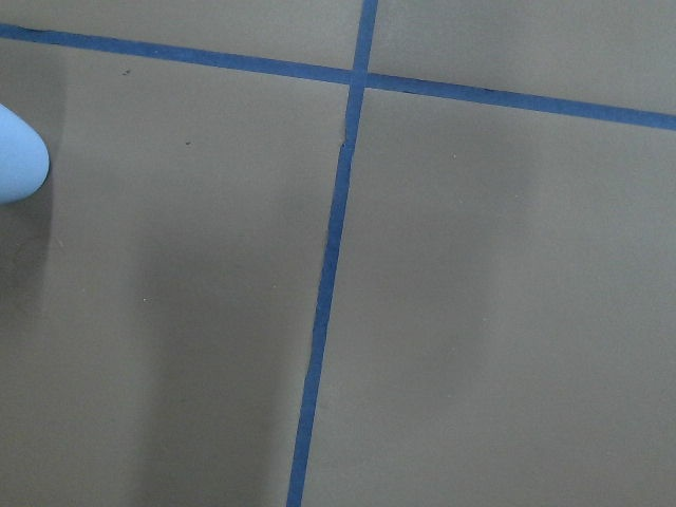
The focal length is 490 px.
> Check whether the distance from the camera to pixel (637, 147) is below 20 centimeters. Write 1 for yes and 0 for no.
0
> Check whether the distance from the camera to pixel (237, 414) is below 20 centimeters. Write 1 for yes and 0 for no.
0
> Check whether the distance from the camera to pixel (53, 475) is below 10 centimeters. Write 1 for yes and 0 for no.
0
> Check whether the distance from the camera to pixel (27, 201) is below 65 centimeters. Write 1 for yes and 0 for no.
1
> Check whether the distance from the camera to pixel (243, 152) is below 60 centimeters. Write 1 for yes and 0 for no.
1
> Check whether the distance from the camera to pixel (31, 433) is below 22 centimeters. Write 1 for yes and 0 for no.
0
